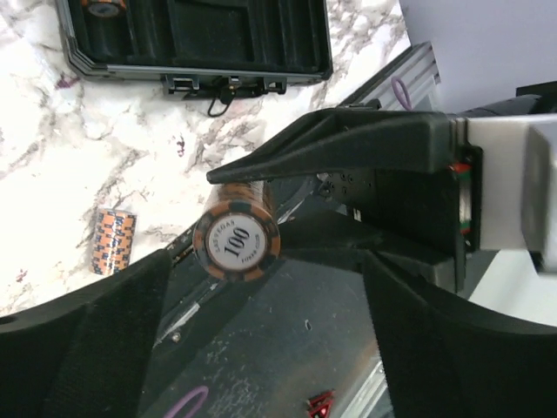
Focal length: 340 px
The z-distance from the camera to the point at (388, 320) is 116 mm.
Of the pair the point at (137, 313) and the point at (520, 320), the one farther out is the point at (137, 313).
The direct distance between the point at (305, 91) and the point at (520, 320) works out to 508 mm.
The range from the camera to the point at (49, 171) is 346 mm.
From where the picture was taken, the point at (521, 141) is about 129 mm away.
